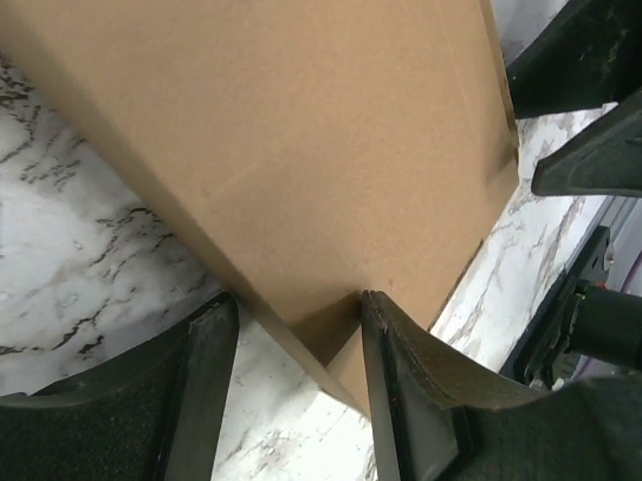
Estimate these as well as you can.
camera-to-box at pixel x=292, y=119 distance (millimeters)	115
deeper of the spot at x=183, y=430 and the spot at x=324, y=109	spot at x=324, y=109
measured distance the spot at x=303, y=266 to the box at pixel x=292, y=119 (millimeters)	39
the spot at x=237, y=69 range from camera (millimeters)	102
